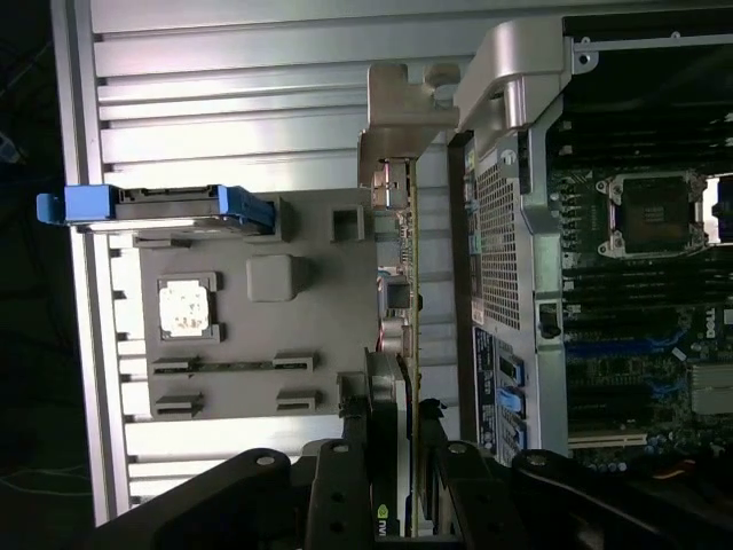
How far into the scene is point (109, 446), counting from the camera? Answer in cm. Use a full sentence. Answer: Along the camera's viewing axis, point (109, 446) is 43.6 cm out.
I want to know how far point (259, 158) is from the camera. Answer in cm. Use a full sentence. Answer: Point (259, 158) is at a depth of 42.1 cm.
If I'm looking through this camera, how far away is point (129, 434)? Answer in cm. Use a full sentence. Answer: The camera is separated from point (129, 434) by 43.5 cm.
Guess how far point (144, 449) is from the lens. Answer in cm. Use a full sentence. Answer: Point (144, 449) sits 43.5 cm from the camera.
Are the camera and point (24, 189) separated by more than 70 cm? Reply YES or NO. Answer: YES
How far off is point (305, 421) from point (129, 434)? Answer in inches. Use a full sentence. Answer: The segment joining point (129, 434) and point (305, 421) has a length of 6.8 in.
